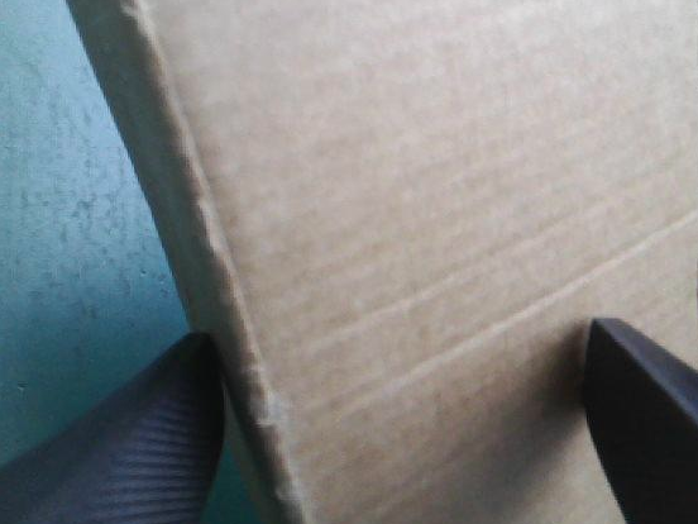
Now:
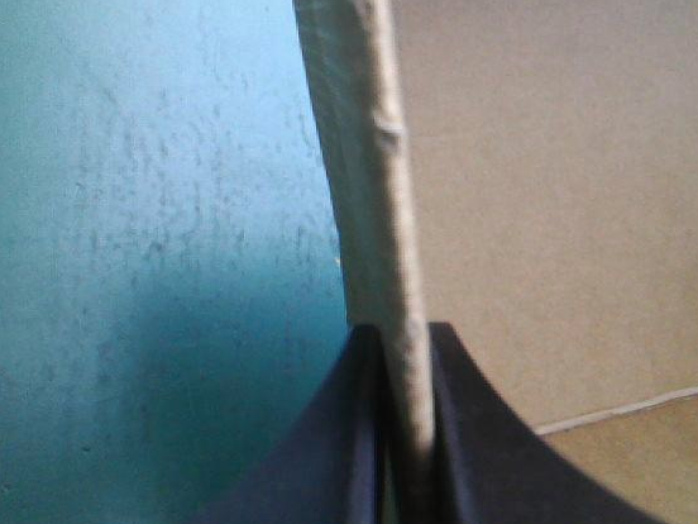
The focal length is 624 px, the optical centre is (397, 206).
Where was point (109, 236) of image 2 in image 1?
[39, 194]
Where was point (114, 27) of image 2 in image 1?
[40, 10]
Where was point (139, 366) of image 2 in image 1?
[71, 309]
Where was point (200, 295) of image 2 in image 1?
[128, 247]
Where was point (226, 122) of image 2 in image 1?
hidden
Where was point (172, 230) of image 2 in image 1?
[100, 190]
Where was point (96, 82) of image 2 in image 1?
[24, 59]
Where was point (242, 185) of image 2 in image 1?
hidden
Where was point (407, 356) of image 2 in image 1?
moved
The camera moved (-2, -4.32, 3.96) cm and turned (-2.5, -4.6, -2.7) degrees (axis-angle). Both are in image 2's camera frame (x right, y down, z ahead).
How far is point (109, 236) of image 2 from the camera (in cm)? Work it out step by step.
In image 1: (39, 194)
Lens distortion: small
Corrected for the turn = (39, 194) rotated by (2.5, 4.6, 2.7) degrees = (104, 153)
Shift in y = 153 − 236 = -83 px
Pixels from centre = 153 − 206 = -53 px
Depth = (focal length × move down − pixels from centre × move ahead) ÷ shift = (624 × (-4.32) − (-53) × 3.96) ÷ (-83) = (-2695.68 − (-209.88)) ÷ (-83) = -2485.8 ÷ (-83) = 29.9 cm
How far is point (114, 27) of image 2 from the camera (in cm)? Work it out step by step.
In image 1: (40, 10)
Lens distortion: small
Corrected for the turn = (40, 10) rotated by (2.5, 4.6, 2.7) degrees = (109, -27)
Shift in y = -27 − 27 = -54 px
Pixels from centre = -27 − 206 = -233 px
Depth = (focal length × move down − pixels from centre × move ahead) ÷ shift = (624 × (-4.32) − (-233) × 3.96) ÷ (-54) = (-2695.68 − (-922.68)) ÷ (-54) = -1773 ÷ (-54) = 32.8 cm
